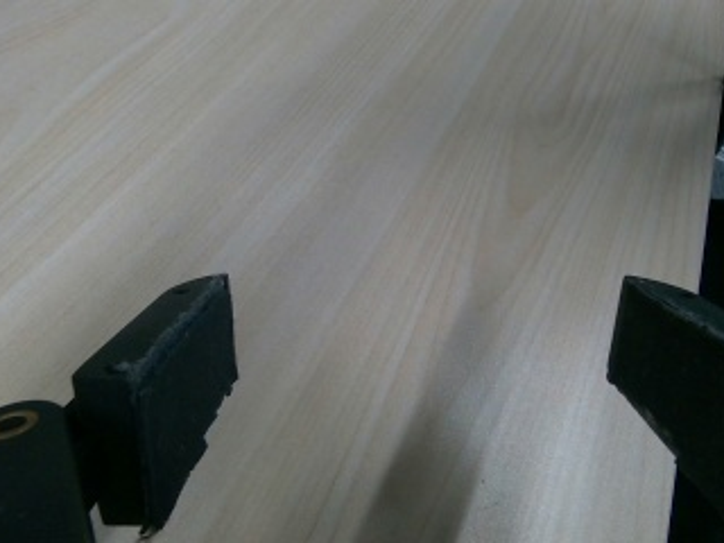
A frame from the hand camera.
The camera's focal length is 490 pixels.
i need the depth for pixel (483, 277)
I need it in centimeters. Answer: It's about 15.9 cm away.
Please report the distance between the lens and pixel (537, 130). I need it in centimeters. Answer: The camera is 19.7 cm from pixel (537, 130).
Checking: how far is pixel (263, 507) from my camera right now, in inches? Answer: Close to 4.7 in.
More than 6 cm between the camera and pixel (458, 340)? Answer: yes
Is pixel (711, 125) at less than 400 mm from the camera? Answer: yes
